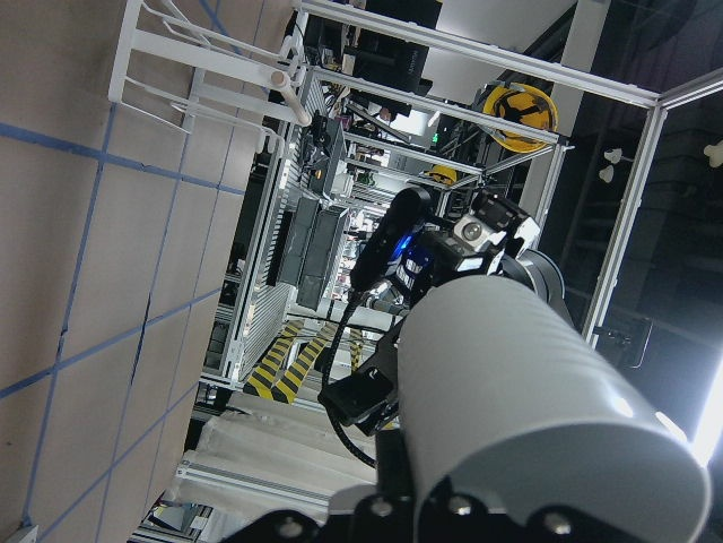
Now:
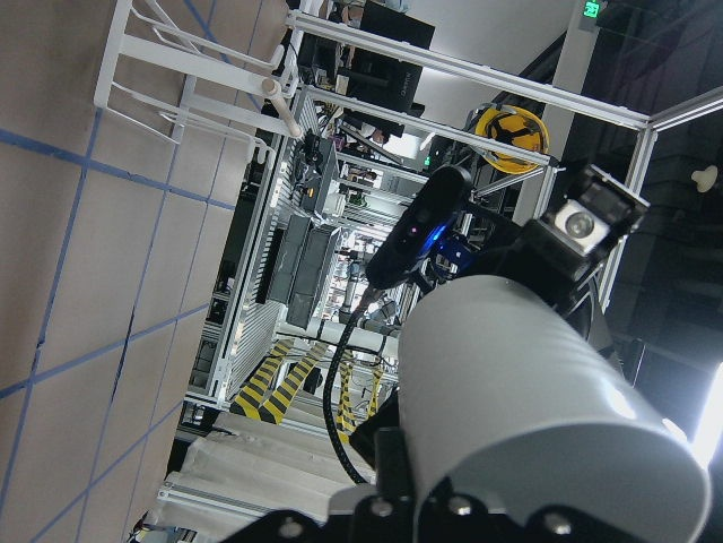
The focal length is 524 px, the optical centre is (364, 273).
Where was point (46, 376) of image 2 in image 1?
[70, 362]
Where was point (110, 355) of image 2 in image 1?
[128, 341]
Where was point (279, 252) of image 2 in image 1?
[288, 235]
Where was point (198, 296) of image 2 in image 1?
[211, 281]
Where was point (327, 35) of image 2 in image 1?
[333, 17]
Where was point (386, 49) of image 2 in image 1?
[392, 30]
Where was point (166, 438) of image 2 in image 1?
[183, 418]
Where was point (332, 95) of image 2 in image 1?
[339, 76]
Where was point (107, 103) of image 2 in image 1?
[121, 97]
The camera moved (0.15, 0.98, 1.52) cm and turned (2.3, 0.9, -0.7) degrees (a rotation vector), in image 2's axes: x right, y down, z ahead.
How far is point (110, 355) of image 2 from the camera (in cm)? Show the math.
Match in image 1: (128, 341)
Lens distortion: small
Without the rotation = (128, 341) rotated by (-2.3, -0.9, 0.7) degrees = (116, 360)
Parallax in x = 116 − 110 = 6 px, too small to triangulate
Estimated depth ≈ 75.4 cm
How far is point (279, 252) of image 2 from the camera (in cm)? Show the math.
Match in image 1: (288, 235)
Lens distortion: small
Without the rotation = (288, 235) rotated by (-2.3, -0.9, 0.7) degrees = (280, 255)
Parallax in y = 255 − 252 = 3 px, too small to triangulate
Estimated depth ≈ 199.8 cm
